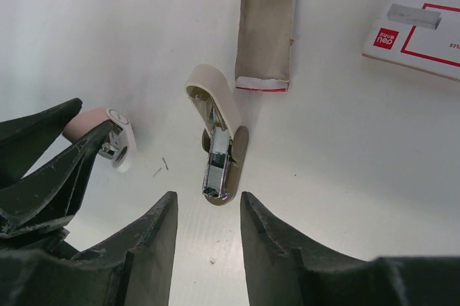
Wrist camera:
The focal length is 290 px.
Would a 2 inches advance of the TCP along its approach vector fall short of the pinkish-grey inner tray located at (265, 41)? Answer yes or no.
=> yes
Would a 2 inches advance of the TCP along its approach vector fall short of the staple strip? Answer yes or no.
=> yes
Would a 5 inches advance of the TCP along its approach vector fall short of the white red-printed box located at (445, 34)? Answer yes or no.
=> no
How far apart sideways are the gripper tips and the staple strip, and in what direction? [inches] Just the number. Count right as positive.
=> 4.5
Which way, and how far, should the hand shift sideways to be centered on the pinkish-grey inner tray? [inches] Just the number. Use signs: + is right.
=> 1.6
In order to align with the white red-printed box, should the arm translate left or right?
=> right
